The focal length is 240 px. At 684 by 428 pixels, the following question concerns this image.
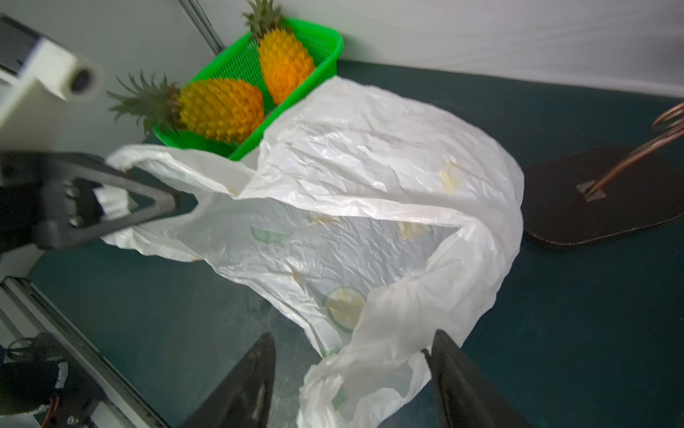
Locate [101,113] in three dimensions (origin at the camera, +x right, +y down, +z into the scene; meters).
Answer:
(-0.593, -0.213, 0.573)

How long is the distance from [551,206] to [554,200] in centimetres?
1.1

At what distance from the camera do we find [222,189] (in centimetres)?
21.3

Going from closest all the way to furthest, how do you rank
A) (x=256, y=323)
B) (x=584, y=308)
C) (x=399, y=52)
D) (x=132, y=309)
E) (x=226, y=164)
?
(x=226, y=164) → (x=584, y=308) → (x=256, y=323) → (x=132, y=309) → (x=399, y=52)

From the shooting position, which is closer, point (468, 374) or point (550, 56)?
point (468, 374)

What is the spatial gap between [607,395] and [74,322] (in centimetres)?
80.2

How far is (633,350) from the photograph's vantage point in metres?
0.268

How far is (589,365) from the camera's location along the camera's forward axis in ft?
0.889

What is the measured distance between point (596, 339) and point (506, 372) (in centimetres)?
10.9

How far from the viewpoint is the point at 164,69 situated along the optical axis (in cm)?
66.9

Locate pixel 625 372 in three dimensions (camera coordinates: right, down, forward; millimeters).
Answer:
(302, 167, 262)

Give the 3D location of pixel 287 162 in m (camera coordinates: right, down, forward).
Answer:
(-0.056, -0.039, 0.216)

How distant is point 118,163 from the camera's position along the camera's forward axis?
19.4cm

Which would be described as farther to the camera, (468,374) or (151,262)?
(151,262)

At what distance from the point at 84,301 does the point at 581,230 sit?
0.833m

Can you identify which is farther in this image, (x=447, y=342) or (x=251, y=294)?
(x=251, y=294)

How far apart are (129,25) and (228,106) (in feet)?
1.359

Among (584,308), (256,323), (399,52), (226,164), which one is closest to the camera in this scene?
(226,164)

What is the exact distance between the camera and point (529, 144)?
40.1 centimetres

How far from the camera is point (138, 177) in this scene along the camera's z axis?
0.205 meters

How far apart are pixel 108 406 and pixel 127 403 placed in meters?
0.035

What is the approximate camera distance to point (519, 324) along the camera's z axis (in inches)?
11.80

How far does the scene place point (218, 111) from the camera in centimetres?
44.3
